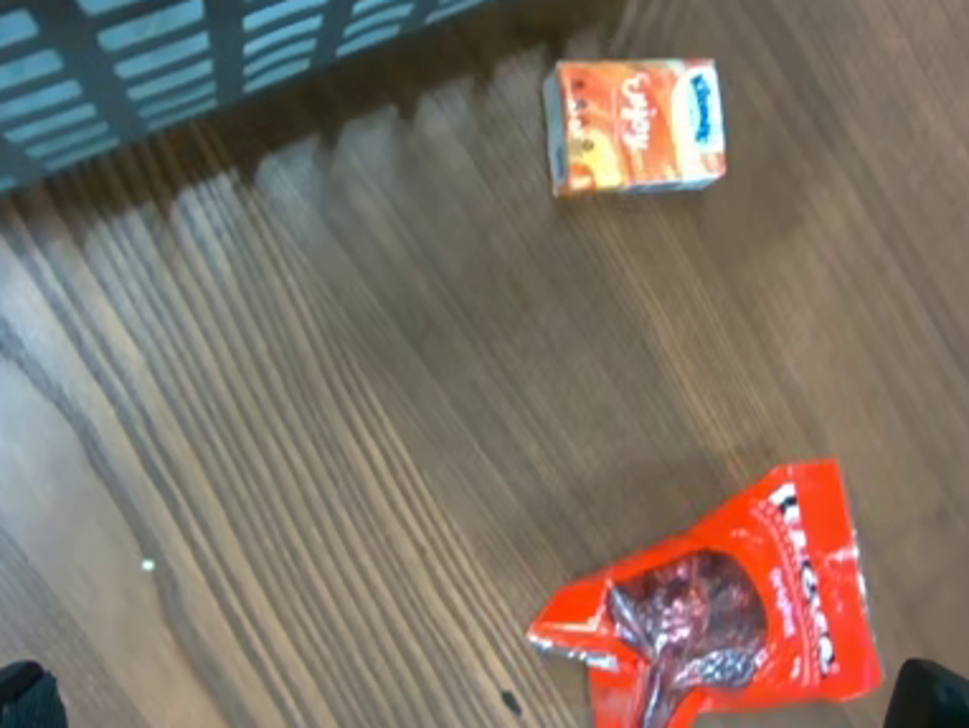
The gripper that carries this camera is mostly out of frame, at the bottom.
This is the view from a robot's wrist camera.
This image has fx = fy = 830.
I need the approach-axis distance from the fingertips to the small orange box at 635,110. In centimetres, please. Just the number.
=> 29.7
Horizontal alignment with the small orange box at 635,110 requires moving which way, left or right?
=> right
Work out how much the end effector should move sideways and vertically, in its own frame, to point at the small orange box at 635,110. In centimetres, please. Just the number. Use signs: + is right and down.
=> [6.7, -3.5]
